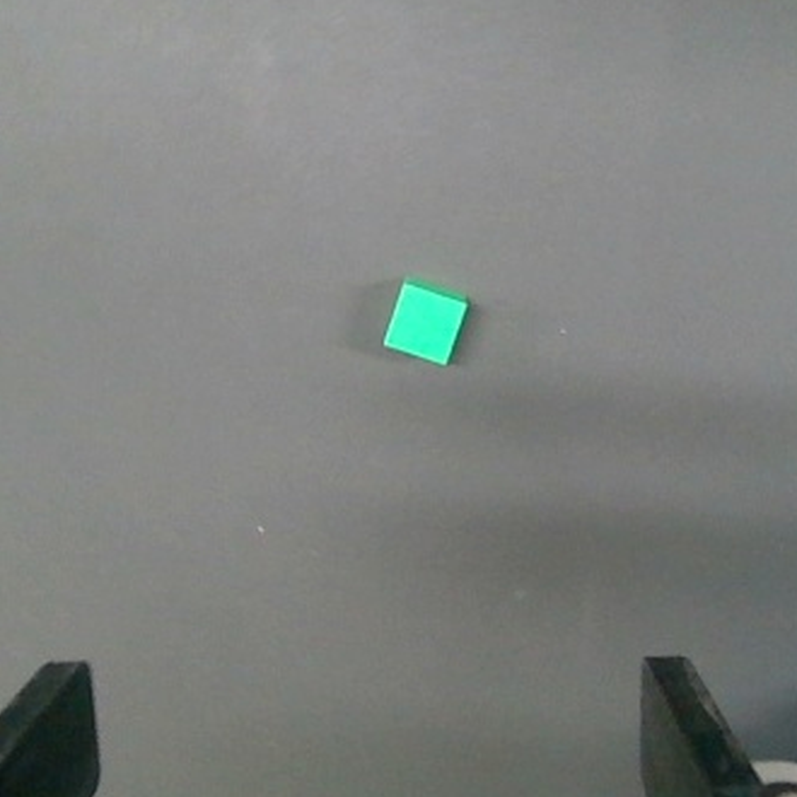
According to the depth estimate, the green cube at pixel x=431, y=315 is 51.6cm from the camera.
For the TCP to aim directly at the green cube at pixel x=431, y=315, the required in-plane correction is 1.0cm to the right and 6.0cm up.
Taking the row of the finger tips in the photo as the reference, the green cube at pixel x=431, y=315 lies above it.
